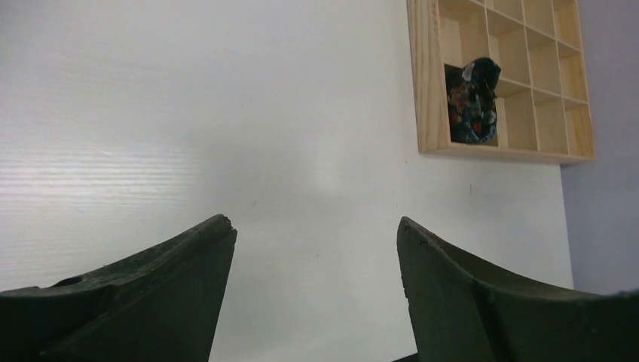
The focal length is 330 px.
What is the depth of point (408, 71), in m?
0.453
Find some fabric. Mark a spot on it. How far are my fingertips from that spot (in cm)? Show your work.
Where the fingertips would meet: pixel (313, 221), depth ≈ 14.9 cm
Fabric: pixel (471, 82), depth ≈ 40.7 cm
Forward = object depth - fingertip depth = 40.7 - 14.9 = 25.8 cm
Right of the fingertips ≈ 18.9 cm
Down from the fingertips ≈ -14.5 cm
Straight-line distance = √(forward² + right² + down²) = √(25.8² + 18.9² + (-14.5)²) = 35.1 cm
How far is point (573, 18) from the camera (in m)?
0.656
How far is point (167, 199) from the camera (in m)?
0.282
